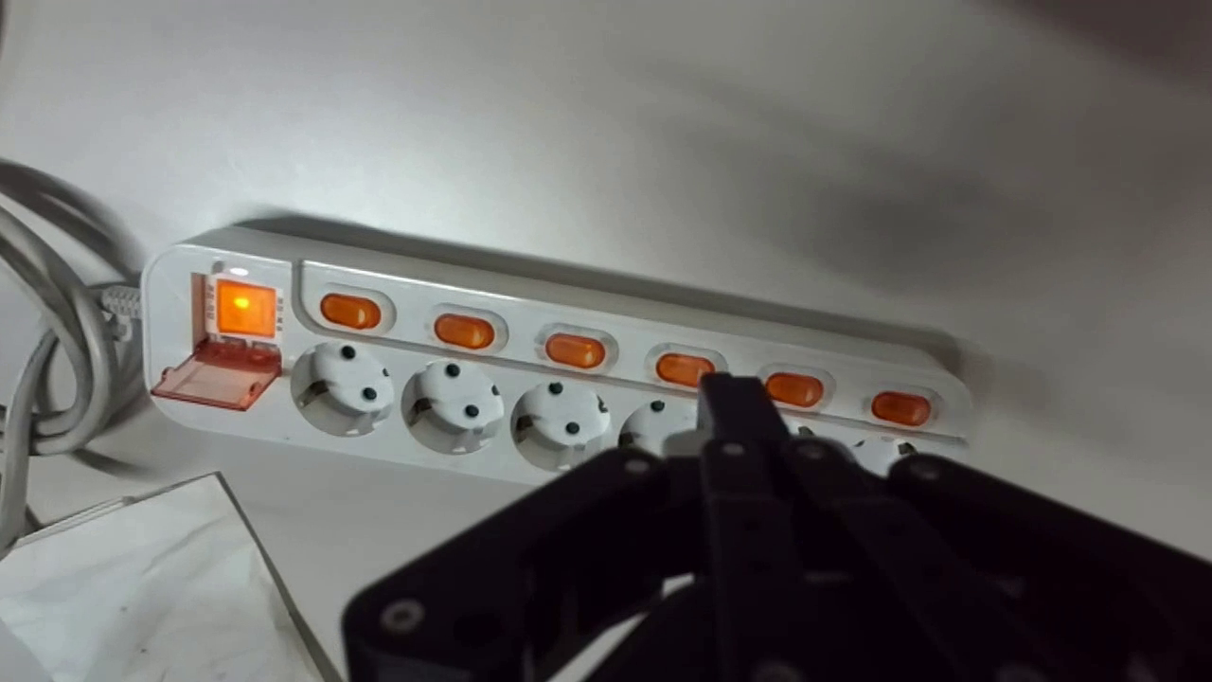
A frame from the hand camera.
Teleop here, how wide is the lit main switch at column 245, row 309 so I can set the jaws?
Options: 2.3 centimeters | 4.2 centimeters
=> 2.3 centimeters
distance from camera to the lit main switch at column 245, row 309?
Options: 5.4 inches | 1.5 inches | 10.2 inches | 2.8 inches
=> 10.2 inches
